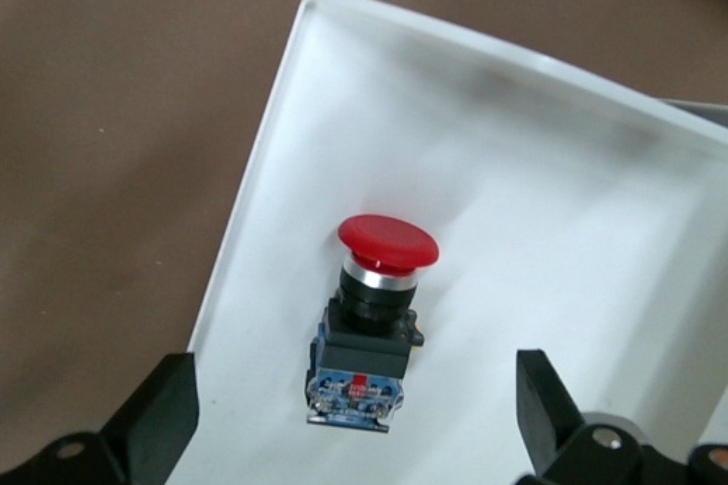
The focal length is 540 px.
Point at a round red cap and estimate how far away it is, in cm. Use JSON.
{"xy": [390, 246], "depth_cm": 20.3}
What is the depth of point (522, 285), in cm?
24.3
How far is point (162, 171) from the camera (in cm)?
35.6
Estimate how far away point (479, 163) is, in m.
0.228
